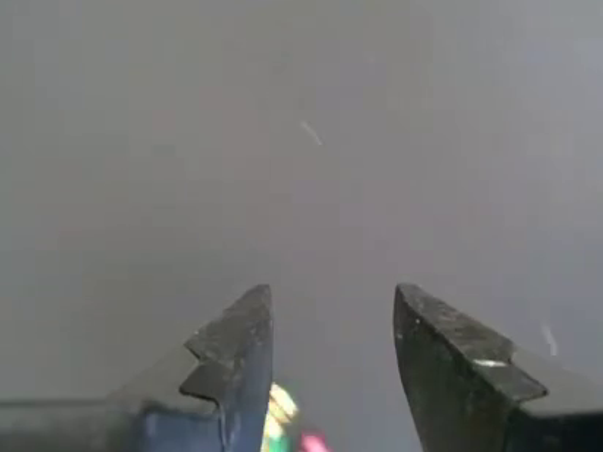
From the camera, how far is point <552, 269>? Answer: 26cm
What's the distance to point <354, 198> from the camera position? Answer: 23cm
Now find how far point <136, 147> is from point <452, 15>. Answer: 18cm
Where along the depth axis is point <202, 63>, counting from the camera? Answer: 22cm
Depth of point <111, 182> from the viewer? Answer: 21cm
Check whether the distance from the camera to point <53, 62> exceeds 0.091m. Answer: yes
